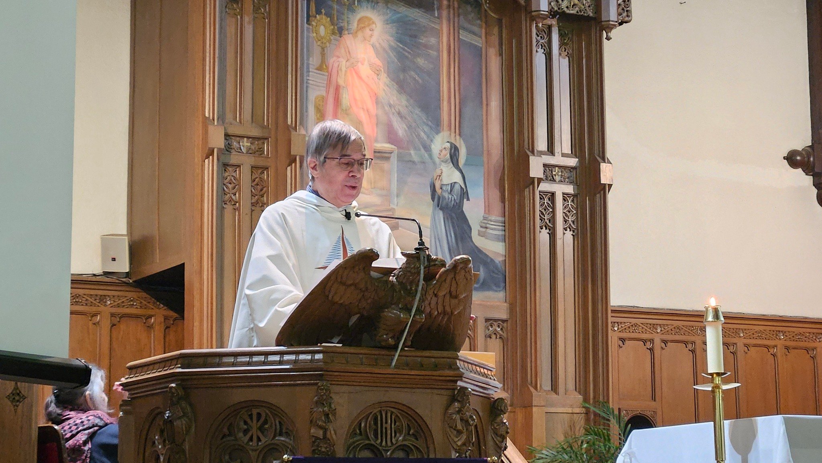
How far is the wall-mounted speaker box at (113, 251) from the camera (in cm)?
1671.9
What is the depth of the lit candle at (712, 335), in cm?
793.4
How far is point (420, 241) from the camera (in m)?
6.641
